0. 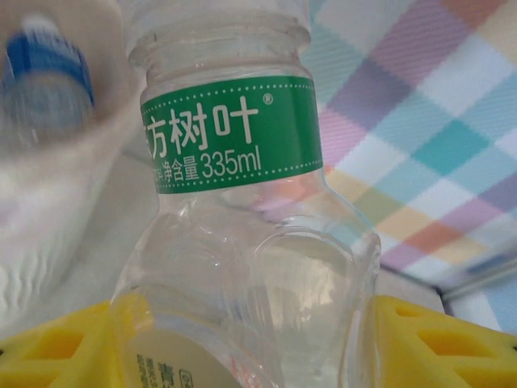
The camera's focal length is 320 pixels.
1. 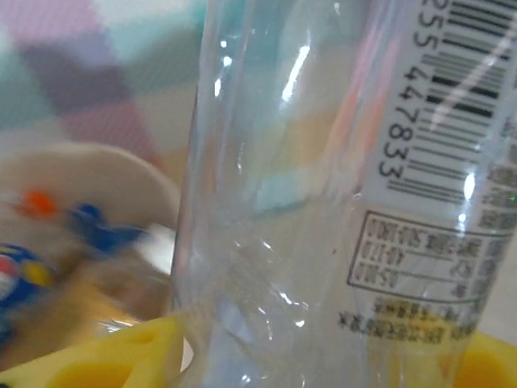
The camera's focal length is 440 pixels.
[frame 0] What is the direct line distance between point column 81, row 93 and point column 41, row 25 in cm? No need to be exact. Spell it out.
Ten centimetres
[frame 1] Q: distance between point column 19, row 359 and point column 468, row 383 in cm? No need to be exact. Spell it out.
Twenty-nine centimetres
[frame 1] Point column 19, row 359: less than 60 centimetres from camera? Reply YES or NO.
YES
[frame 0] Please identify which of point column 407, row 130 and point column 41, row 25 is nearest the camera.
Point column 41, row 25
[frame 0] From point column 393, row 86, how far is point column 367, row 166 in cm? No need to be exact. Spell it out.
Fifteen centimetres
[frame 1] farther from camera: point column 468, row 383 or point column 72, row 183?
Point column 72, row 183
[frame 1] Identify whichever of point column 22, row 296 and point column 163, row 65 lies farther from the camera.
Point column 163, row 65
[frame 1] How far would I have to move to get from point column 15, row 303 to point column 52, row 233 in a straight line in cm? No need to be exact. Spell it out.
Thirteen centimetres
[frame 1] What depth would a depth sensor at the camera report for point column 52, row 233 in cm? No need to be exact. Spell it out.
Forty-two centimetres
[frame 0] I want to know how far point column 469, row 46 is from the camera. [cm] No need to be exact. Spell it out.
Thirty-nine centimetres
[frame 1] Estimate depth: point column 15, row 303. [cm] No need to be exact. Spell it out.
Thirty centimetres
